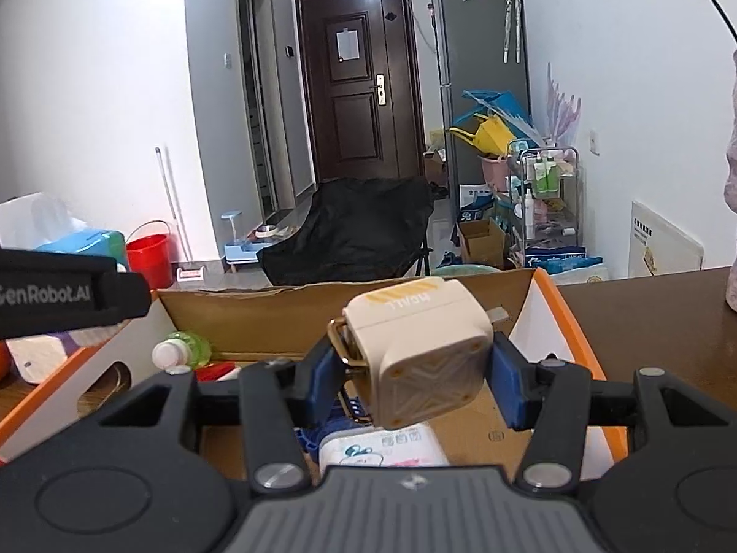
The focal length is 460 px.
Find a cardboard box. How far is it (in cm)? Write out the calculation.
Location: (483, 240)
Opposite edges: (461, 243), (504, 243)
Apparent size = 504 - 461 = 43 px
Real size ~ 21.1 cm
Depth = focal length * real size / apparent size = 460 * 21.1 / 43 = 225.7 cm
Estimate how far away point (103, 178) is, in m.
2.48
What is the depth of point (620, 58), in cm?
126.4
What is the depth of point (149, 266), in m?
2.44
